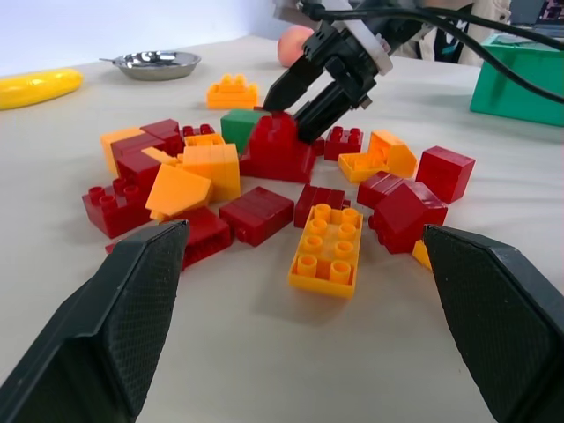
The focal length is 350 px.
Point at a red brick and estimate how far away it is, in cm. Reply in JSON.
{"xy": [278, 150], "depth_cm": 27.7}
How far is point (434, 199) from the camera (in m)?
0.212
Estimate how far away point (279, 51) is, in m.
0.642
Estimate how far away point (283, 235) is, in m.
0.234
